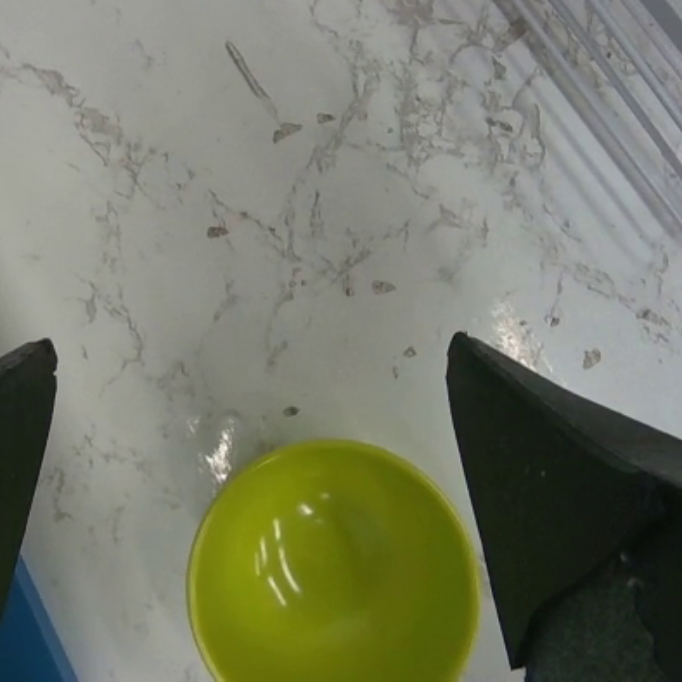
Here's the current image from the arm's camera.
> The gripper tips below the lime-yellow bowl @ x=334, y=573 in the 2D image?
no
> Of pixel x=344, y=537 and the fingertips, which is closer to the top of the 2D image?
the fingertips
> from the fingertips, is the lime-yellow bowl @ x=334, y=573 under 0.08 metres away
no
